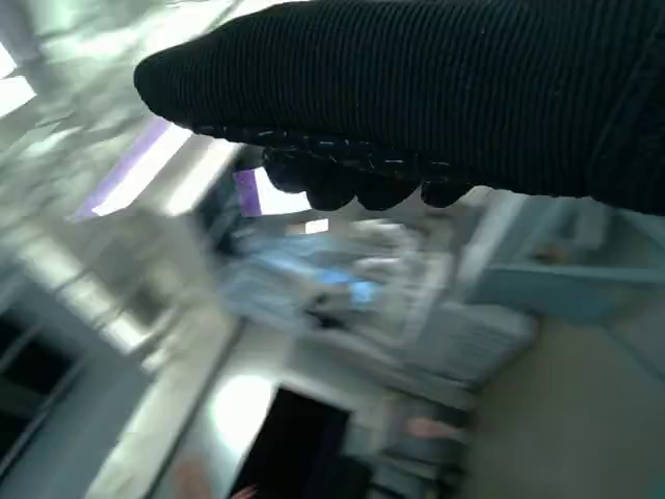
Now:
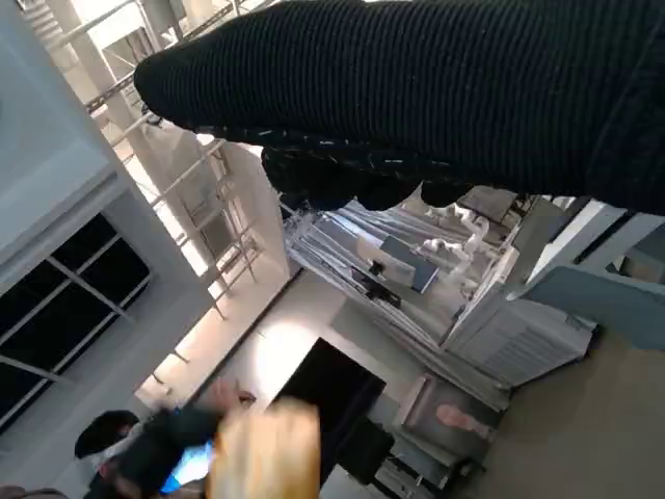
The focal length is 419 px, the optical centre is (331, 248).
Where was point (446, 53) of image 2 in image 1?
on the gripper
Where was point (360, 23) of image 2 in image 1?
moved
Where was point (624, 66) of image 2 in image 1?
on the gripper
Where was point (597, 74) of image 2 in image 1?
on the gripper
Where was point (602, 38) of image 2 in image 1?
on the gripper
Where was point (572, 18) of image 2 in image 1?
on the gripper
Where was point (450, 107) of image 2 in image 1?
on the gripper
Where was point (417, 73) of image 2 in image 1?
on the gripper
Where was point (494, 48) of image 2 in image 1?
on the gripper
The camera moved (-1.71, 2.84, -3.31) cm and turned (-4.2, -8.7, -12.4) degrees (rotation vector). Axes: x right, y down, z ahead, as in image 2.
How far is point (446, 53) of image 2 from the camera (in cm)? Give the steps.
In image 1: it moves with the camera, so can't triangulate
Depth ~ 6.5 cm
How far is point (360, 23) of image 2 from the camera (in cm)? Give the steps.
In image 1: it moved, so can't triangulate
Depth ~ 7.0 cm
